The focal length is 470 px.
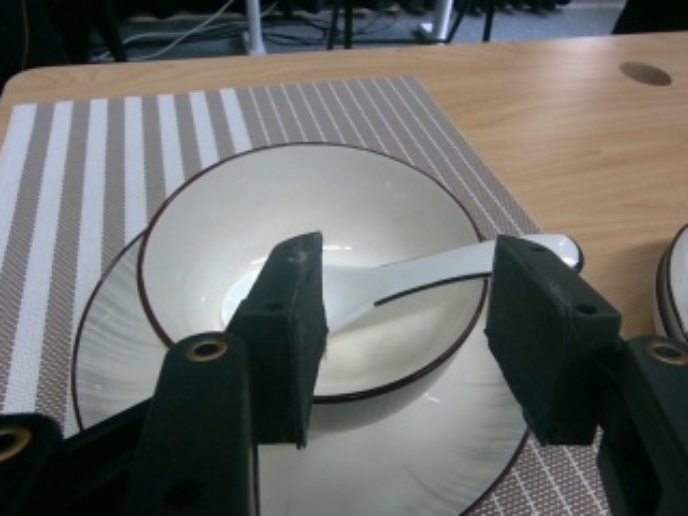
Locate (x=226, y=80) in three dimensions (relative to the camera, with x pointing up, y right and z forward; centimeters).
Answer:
(14.1, -9.3, 37.5)

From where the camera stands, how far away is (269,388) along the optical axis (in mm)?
79

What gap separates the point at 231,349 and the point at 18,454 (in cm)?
2.8

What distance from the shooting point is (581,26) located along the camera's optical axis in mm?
2149

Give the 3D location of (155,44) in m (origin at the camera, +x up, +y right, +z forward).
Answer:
(0.784, -0.687, 1.737)

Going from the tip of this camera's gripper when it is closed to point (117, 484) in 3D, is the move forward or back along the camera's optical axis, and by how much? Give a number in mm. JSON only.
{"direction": "back", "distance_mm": 48}

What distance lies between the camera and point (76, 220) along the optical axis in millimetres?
261

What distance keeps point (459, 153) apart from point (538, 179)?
0.057 m

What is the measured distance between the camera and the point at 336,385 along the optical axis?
0.192 metres

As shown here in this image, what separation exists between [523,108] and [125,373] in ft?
1.135

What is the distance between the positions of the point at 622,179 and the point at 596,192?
3.0cm

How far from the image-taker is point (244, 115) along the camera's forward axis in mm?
343

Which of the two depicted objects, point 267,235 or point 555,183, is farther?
point 555,183

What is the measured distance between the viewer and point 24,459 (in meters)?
0.056

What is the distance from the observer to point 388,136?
0.335 m

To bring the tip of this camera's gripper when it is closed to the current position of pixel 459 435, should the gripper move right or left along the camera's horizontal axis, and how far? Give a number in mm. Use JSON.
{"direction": "right", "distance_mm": 29}

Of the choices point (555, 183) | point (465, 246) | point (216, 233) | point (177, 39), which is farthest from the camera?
point (177, 39)

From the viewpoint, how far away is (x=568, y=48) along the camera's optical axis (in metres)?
0.468

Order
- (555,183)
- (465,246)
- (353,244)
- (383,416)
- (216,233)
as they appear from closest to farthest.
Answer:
(383,416), (465,246), (216,233), (353,244), (555,183)

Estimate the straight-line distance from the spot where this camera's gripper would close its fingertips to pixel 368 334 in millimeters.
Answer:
100

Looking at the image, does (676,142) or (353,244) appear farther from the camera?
(676,142)

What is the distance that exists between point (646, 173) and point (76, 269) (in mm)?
370

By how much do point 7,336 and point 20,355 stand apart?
0.53 inches

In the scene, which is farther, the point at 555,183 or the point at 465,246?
the point at 555,183

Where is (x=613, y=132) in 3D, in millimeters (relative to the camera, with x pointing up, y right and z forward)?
(101, 216, 363)

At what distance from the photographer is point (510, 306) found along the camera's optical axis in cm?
8.1

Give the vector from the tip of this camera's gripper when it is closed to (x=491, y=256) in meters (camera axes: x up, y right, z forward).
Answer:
(0.008, 0.033, 0.037)
